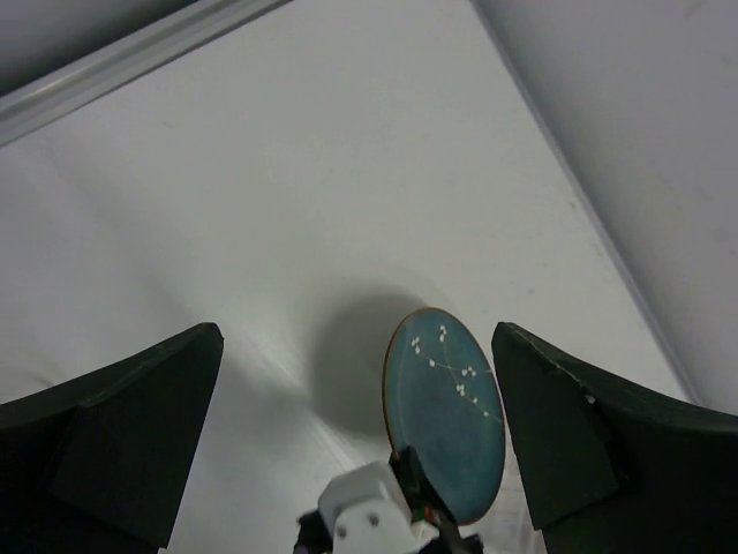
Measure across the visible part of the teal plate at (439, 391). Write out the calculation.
Physical span ≈ 21.9 cm
Edges: (422, 310), (465, 522)
Span in pixels = √((465 − 422)² + (522 − 310)²) = 216 px
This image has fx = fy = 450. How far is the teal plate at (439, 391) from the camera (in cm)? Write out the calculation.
Depth = focal length × physical span ÷ span in pixels = 450 × 21.9 ÷ 216 = 45.6 cm
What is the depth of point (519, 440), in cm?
12.4
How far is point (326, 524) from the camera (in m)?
0.245
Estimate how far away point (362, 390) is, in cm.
51.5
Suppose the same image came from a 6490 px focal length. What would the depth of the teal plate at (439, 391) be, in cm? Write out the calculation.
Depth = focal length × physical span ÷ span in pixels = 6490 × 21.9 ÷ 216 = 658.0 cm
